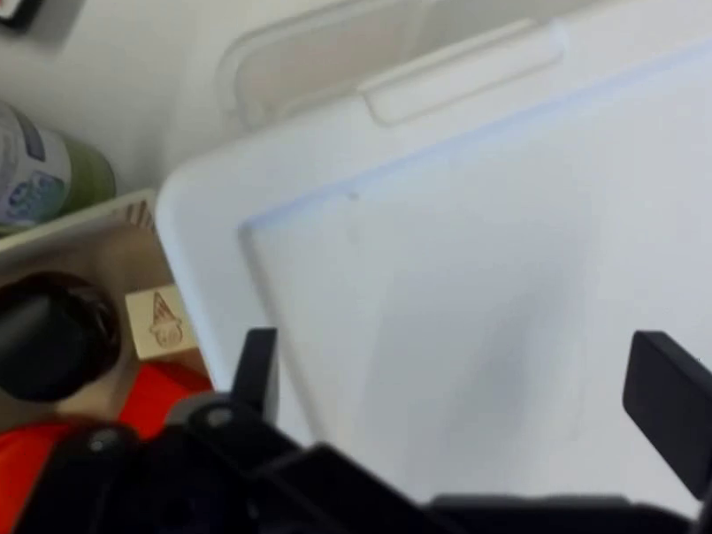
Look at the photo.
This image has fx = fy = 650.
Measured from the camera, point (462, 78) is 19.0 cm away.
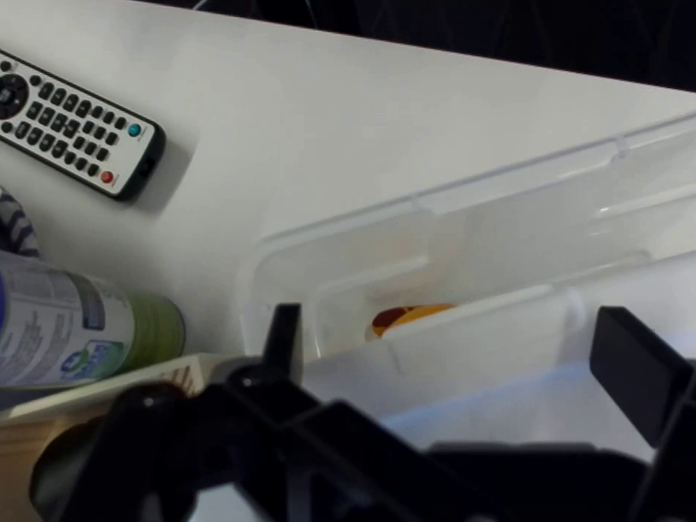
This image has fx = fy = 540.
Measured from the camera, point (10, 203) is 29.7 cm away.
